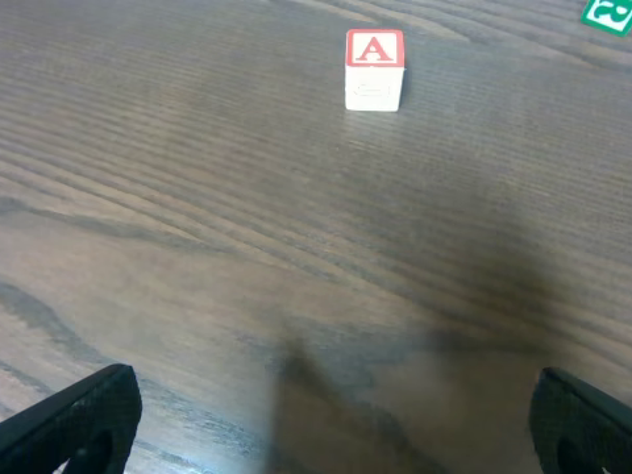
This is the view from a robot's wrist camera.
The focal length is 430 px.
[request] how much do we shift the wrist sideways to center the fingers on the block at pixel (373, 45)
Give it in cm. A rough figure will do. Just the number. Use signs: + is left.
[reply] -2
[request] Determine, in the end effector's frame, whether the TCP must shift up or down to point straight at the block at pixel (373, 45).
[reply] up
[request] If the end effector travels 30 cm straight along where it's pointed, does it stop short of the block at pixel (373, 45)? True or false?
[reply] false
